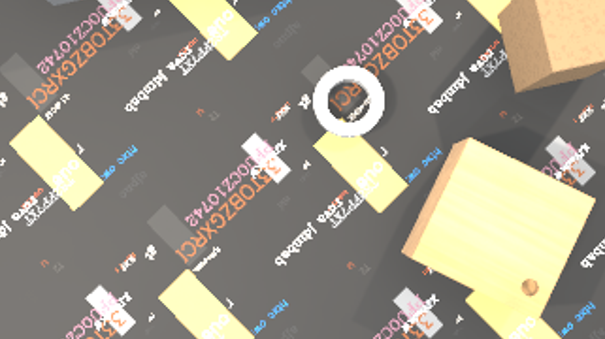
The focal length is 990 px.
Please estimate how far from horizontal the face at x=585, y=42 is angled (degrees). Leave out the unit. 0
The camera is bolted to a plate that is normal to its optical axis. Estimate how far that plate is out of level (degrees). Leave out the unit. 2
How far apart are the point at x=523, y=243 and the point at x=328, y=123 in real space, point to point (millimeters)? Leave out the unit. 163
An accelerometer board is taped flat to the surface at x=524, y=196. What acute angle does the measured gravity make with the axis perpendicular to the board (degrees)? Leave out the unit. 0
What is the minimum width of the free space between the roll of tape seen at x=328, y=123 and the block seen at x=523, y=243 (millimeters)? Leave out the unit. 58
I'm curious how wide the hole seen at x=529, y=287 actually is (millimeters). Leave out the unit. 11
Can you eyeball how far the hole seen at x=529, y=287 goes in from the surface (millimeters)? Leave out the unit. 10
